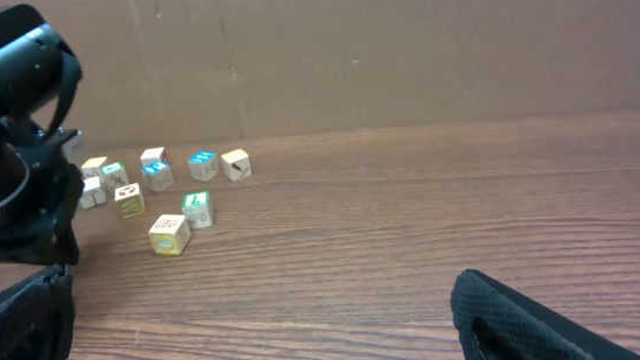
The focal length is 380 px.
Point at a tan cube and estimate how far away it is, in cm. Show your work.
Location: (237, 168)
Edge pixels: (231, 151), (241, 179)
Size in pixels = √((241 - 231)² + (179 - 151)²) = 30 px
Real size ≈ 4.0 cm
Distance from the camera = focal length · real size / size in pixels = 380 · 4.0 / 30 = 50.7 cm
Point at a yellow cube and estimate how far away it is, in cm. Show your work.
Location: (170, 230)
Edge pixels: (149, 234), (190, 234)
Size in pixels = 190 - 149 = 41 px
Real size ≈ 4.3 cm
Distance from the camera = focal length · real size / size in pixels = 380 · 4.3 / 41 = 39.9 cm
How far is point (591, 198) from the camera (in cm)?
38.4
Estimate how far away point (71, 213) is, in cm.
31.2
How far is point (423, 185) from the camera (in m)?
0.449
